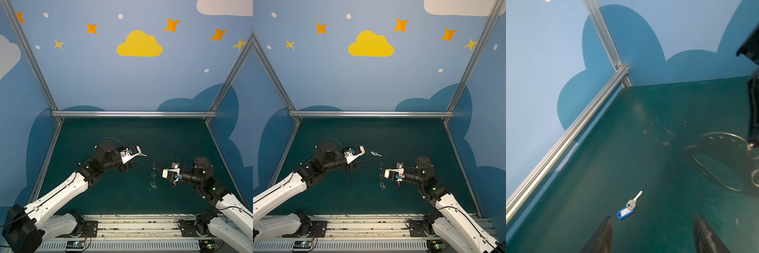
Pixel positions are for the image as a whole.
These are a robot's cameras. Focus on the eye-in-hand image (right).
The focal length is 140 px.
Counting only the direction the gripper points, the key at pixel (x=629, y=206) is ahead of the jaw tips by 19.5 centimetres.
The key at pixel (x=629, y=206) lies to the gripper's left.
